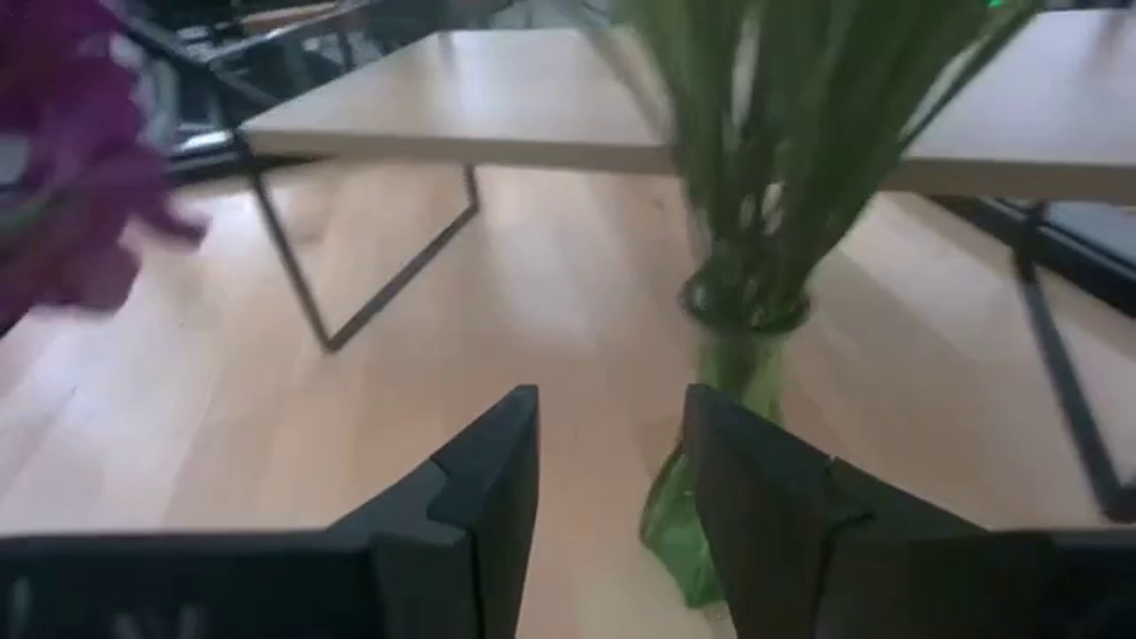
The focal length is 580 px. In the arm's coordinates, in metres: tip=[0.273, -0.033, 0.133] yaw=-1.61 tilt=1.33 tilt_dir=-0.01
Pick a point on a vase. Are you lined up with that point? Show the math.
Vase: pixel (675, 531)
Where the gripper would land if lowered vertically: below the image
Error right in the image ≈ 0.017 m
Error up in the image ≈ 0.062 m
Image right, in the arm's axes = (cos(yaw), sin(yaw)) = (cos(-1.61), sin(-1.61)) = (-0.039, -0.999)
Image up, in the arm's axes = (-sin(yaw), cos(yaw)) = (0.999, -0.039)
Move = error right · image right + error up · image up = 0.017 · (-0.039, -0.999) + 0.062 · (0.999, -0.039) = (0.061, -0.019) m
New position = tip + move = (0.273, -0.033) + (0.061, -0.019) = (0.334, -0.052) m
Distance to move = √(0.061² + (-0.019)²) = 0.064 m
Lined up (within 0.02 m)? 0.064 ≥ 0.02, so no
